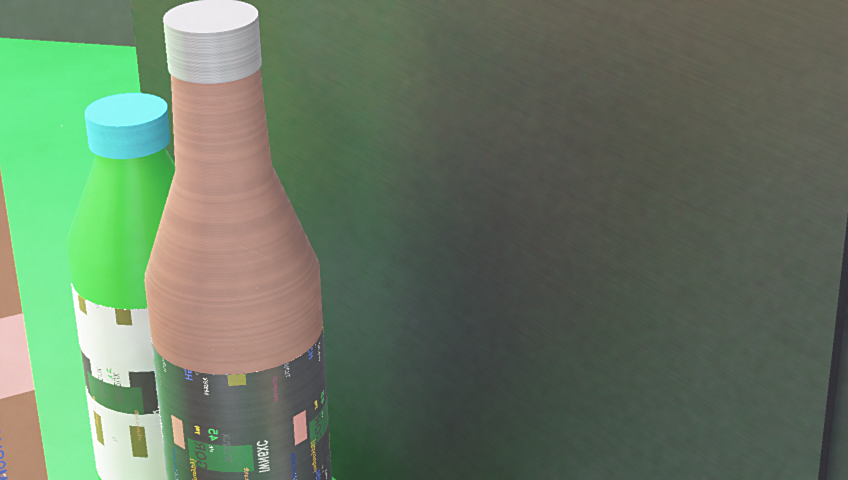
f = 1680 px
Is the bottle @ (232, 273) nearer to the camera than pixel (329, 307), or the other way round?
Closer: the bottle @ (232, 273)

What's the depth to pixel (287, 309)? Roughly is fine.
22 inches or so.

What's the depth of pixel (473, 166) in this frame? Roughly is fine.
I'd say 22 inches.

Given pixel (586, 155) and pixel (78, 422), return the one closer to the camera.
Closer: pixel (586, 155)

